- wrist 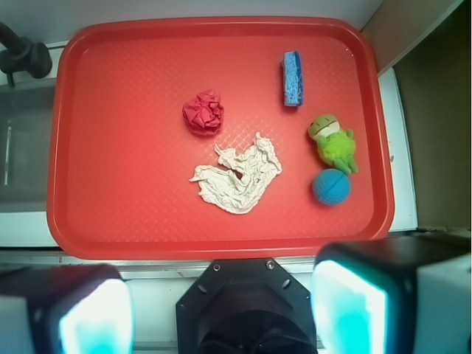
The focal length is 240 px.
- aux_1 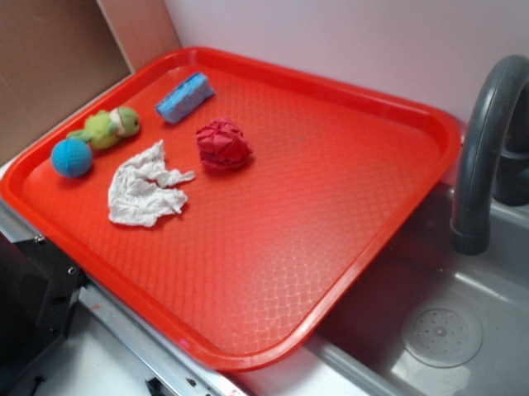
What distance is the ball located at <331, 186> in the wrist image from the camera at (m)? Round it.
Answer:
0.26 metres
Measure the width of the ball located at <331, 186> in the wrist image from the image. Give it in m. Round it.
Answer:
0.04 metres
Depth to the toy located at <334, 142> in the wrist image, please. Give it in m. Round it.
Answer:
0.27 metres
